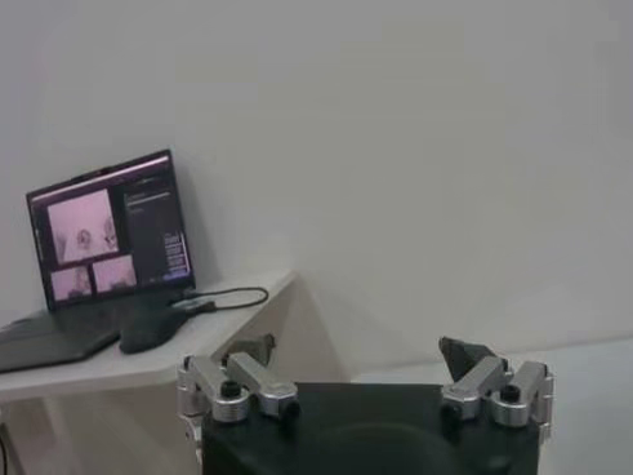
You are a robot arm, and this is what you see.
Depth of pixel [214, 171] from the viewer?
0.781 meters
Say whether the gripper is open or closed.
Open, fingers spread apart
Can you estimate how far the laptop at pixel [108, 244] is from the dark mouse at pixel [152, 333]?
0.385 meters
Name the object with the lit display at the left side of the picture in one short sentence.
It is an open laptop resting on a white surface.
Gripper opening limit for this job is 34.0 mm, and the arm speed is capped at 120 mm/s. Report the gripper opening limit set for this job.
34.0 mm
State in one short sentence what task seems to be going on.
No handling task is clearly under way, as the gripper holds nothing and faces a mostly blank wall.
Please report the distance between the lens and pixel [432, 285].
0.684 meters
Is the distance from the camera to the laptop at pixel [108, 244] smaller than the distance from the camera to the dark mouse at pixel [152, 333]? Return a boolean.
false
